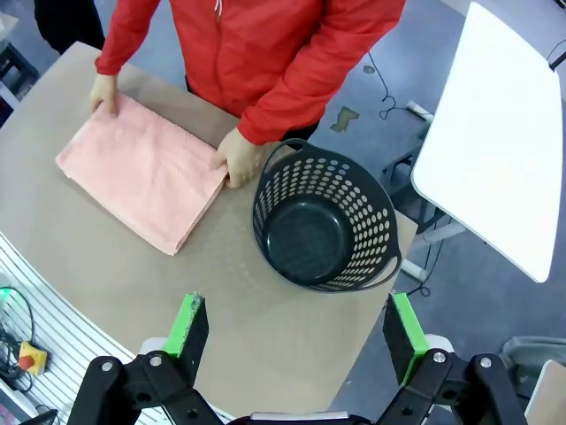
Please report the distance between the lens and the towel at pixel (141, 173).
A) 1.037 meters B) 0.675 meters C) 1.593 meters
B
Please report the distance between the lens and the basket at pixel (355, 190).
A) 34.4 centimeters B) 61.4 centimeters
B
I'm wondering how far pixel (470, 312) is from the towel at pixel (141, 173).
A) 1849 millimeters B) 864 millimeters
A
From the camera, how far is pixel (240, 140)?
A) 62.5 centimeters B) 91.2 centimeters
A
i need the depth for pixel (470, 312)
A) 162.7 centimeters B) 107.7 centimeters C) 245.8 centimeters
A
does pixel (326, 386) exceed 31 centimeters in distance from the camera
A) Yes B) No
A
